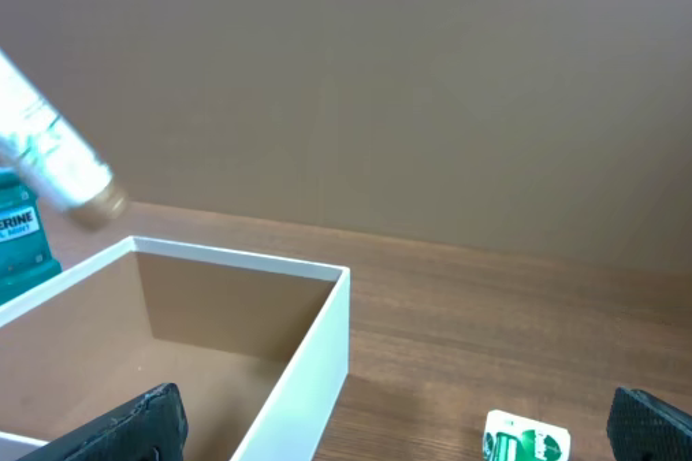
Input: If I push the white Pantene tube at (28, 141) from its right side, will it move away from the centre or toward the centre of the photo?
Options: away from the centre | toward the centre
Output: away from the centre
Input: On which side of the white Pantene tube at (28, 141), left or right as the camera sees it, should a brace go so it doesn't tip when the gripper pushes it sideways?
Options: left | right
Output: left
